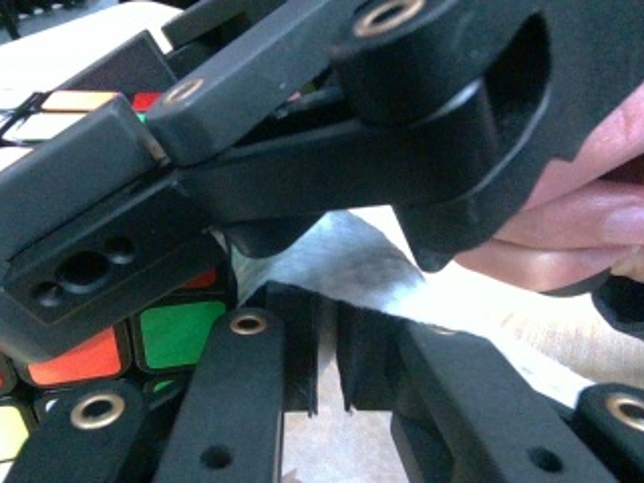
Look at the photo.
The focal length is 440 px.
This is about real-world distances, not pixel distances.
A straight line from point <588, 325> to point <461, 69> would be 24 cm long.
Point <588, 325> appears at a camera distance of 23 cm.
When point <461, 69> and point <395, 383> are compared by distance to the camera, the closer is point <461, 69>.
Point <345, 69> sits 3 cm from the camera.
Subtracting the depth of point <196, 308> from that of point <437, 329> gives 2 cm.
In camera coordinates, point <484, 270> has a depth of 10 cm.
